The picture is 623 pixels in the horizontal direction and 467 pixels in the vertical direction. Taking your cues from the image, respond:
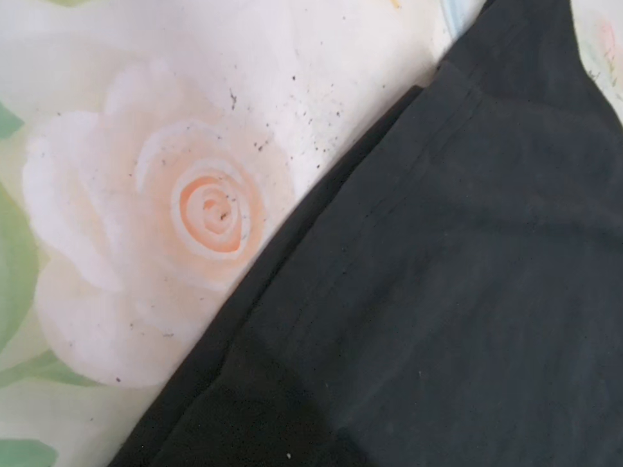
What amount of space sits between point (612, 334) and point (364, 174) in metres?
0.234

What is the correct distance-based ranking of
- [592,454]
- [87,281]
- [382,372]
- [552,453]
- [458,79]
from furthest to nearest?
[592,454] → [552,453] → [458,79] → [382,372] → [87,281]

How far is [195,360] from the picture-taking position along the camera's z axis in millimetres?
137

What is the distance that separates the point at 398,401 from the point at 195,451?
0.299 feet

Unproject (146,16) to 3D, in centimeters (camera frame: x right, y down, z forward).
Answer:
(-5.5, -6.6, 14.0)

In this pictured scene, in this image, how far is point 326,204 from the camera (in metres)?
0.177

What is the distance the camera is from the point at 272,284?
6.15 inches

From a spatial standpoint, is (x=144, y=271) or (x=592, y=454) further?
(x=592, y=454)

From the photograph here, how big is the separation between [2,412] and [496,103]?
235 mm

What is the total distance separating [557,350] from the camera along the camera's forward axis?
0.263m

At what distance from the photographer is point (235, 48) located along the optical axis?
0.159m

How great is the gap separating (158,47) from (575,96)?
0.829 ft

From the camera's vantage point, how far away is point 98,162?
12.6 cm

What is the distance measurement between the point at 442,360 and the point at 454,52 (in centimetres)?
14.1

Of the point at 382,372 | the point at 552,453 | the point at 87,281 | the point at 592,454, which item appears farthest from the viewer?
the point at 592,454

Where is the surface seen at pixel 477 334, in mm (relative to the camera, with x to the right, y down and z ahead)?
(79, 47, 220)

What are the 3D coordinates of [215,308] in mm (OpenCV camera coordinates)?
(-34, 24, 143)

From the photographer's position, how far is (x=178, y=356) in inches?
5.27

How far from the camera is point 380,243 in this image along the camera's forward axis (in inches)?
7.27

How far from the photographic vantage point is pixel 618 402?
0.301m

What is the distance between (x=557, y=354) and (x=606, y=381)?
0.204ft

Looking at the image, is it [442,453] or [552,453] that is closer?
[442,453]

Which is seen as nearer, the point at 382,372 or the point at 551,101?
the point at 382,372
